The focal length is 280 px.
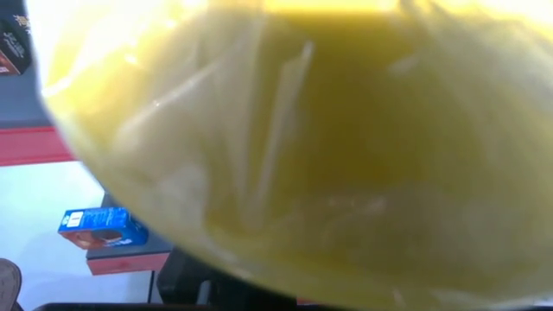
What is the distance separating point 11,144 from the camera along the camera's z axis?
281 mm

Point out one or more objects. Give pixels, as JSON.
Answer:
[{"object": "blue box", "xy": [99, 229]}]

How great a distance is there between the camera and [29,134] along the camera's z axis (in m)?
0.276

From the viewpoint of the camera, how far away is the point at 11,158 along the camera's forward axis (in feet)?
0.948

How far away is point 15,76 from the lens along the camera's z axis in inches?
12.71

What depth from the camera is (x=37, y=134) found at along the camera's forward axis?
27.7 centimetres
